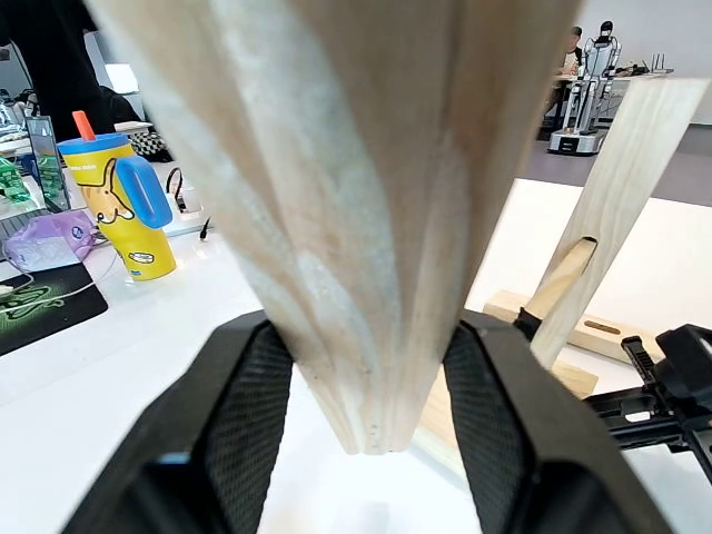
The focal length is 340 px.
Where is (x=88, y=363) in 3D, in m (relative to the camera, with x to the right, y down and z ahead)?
(-0.310, 0.081, 0.381)

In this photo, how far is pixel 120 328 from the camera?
434mm

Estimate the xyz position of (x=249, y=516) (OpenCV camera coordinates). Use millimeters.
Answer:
(-23, 45, 68)

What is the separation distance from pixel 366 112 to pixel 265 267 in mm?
33

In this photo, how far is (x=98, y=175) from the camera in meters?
0.45

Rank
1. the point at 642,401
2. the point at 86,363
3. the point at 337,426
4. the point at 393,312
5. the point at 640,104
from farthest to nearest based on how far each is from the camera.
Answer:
the point at 86,363
the point at 642,401
the point at 640,104
the point at 337,426
the point at 393,312

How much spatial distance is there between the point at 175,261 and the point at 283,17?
0.62 meters

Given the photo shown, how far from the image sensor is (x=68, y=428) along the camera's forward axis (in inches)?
12.10

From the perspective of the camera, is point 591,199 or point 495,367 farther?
point 591,199

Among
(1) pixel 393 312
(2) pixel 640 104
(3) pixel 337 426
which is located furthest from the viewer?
(2) pixel 640 104

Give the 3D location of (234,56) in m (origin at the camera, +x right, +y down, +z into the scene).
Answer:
(-0.014, -0.026, 0.038)

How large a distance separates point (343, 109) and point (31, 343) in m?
0.57

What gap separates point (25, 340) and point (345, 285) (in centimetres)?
56.5

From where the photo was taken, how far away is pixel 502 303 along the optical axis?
0.38 metres

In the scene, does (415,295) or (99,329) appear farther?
(99,329)

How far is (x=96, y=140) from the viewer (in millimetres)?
438

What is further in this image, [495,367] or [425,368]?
[425,368]

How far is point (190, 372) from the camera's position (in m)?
0.06

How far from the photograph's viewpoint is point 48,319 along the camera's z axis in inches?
18.15

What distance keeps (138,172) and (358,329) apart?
516 millimetres

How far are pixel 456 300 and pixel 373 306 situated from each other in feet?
0.06

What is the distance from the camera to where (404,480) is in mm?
243

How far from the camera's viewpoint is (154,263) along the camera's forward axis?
53.4 centimetres
